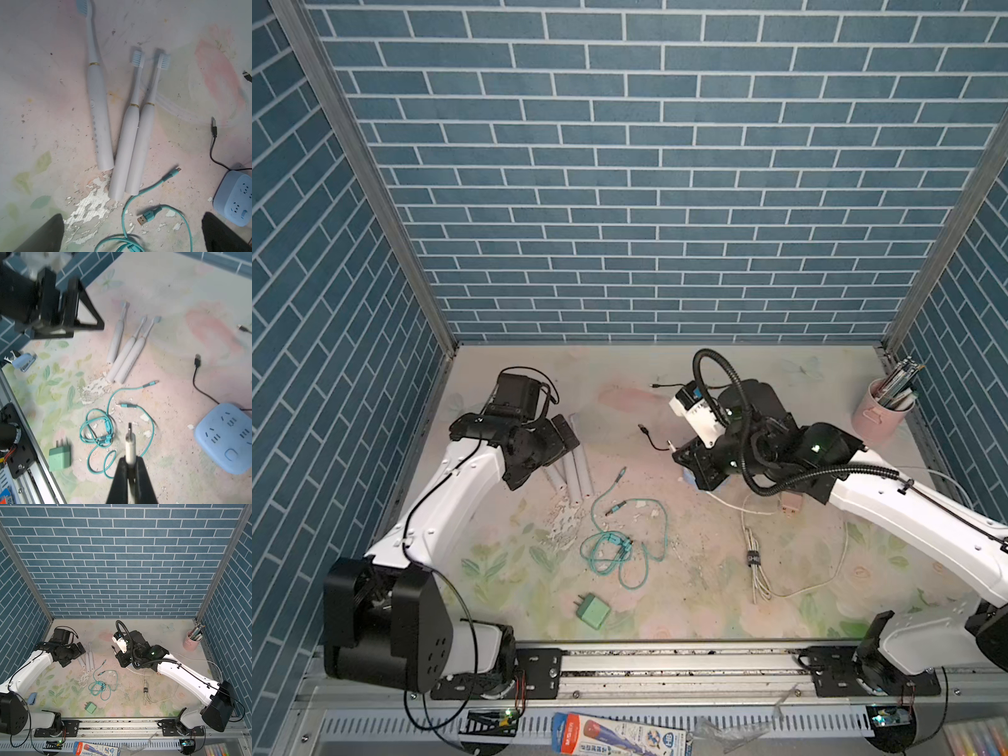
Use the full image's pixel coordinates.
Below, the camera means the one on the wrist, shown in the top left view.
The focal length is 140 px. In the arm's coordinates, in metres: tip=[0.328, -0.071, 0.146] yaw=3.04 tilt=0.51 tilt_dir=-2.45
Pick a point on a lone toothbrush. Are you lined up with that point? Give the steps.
Lone toothbrush: pixel (100, 122)
Spot straight below the gripper: (103, 164)
Error right in the image: about -0.002 m
Error up in the image: about 0.055 m
Image right, in the arm's axes = (cos(yaw), sin(yaw)) = (cos(3.04), sin(3.04)) = (-0.995, 0.101)
Image up, in the arm's axes = (-sin(yaw), cos(yaw)) = (-0.101, -0.995)
Move = error right * image right + error up * image up = -0.002 * (-0.995, 0.101) + 0.055 * (-0.101, -0.995) = (-0.004, -0.055) m
Goal = tip + move = (0.328, -0.071) + (-0.004, -0.055) = (0.324, -0.126) m
Length of the move = sqrt((-0.004)^2 + (-0.055)^2) = 0.055 m
Lined up (within 0.02 m)? 0.055 >= 0.02, so no
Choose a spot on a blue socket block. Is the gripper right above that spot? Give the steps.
Blue socket block: pixel (238, 197)
Spot straight below the gripper: (103, 164)
Error right in the image: about 0.273 m
Error up in the image: about -0.095 m
Image right, in the arm's axes = (cos(yaw), sin(yaw)) = (cos(3.04), sin(3.04)) = (-0.995, 0.101)
Image up, in the arm's axes = (-sin(yaw), cos(yaw)) = (-0.101, -0.995)
Move = error right * image right + error up * image up = 0.273 * (-0.995, 0.101) + (-0.095) * (-0.101, -0.995) = (-0.262, 0.122) m
Goal = tip + move = (0.328, -0.071) + (-0.262, 0.122) = (0.066, 0.051) m
Length of the move = sqrt((-0.262)^2 + 0.122^2) = 0.289 m
Lined up (within 0.02 m)? 0.289 >= 0.02, so no
